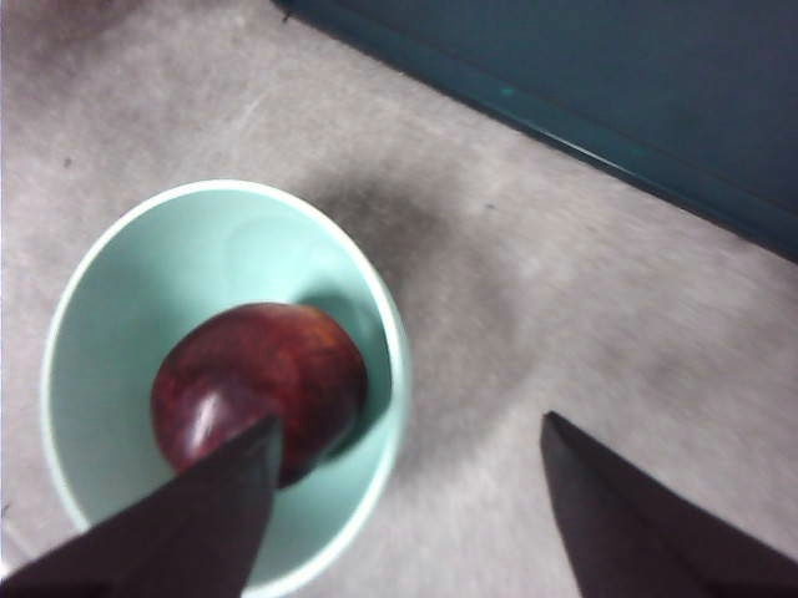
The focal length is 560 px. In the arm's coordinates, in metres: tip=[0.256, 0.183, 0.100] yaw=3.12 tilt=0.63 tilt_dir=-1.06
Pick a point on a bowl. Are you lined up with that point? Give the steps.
Bowl: pixel (231, 268)
Where the gripper would land, going straight down: (484, 416)
Gap right in the image ≈ -0.095 m
Gap up in the image ≈ 0.055 m
Image right, in the arm's axes = (cos(yaw), sin(yaw)) = (cos(3.12), sin(3.12)) = (-1.000, 0.022)
Image up, in the arm's axes = (-sin(yaw), cos(yaw)) = (-0.022, -1.000)
Move = gap right × image right + gap up × image up = -0.095 × (-1.000, 0.022) + 0.055 × (-0.022, -1.000) = (0.094, -0.057) m
New position = tip + move = (0.256, 0.183) + (0.094, -0.057) = (0.350, 0.126) m
Length of the move = √(0.094² + (-0.057)²) = 0.110 m
Lined up (within 0.02 m)? 0.110 ≥ 0.02, so no
